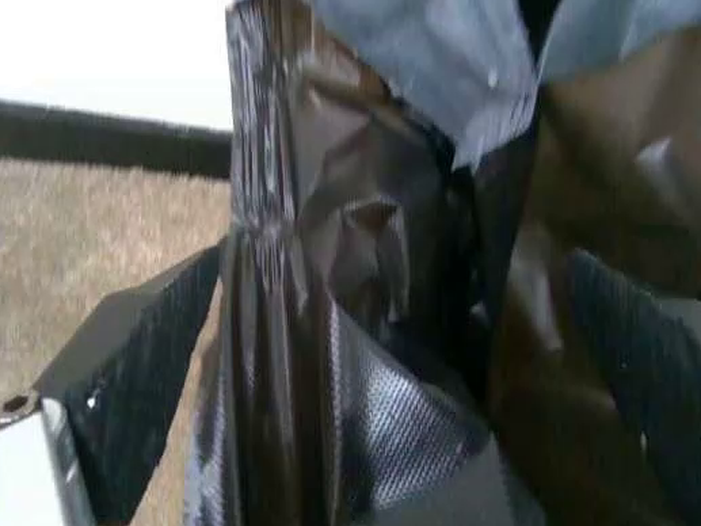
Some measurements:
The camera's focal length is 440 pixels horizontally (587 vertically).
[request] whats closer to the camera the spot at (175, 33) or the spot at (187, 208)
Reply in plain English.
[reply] Between the spot at (175, 33) and the spot at (187, 208), the one closer to the camera is the spot at (175, 33).
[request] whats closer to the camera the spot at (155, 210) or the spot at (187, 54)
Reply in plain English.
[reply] Between the spot at (155, 210) and the spot at (187, 54), the one closer to the camera is the spot at (187, 54).
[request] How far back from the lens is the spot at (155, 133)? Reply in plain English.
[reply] From the look of it, the spot at (155, 133) is 16.8 inches from the camera.
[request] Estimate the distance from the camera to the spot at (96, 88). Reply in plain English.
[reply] Looking through the camera, the spot at (96, 88) is about 15.3 inches away.
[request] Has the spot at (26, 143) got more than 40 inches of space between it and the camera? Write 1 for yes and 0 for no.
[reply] 0
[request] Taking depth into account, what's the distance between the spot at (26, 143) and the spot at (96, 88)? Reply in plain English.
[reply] The distance separating the spot at (26, 143) and the spot at (96, 88) is roughly 3.5 inches.
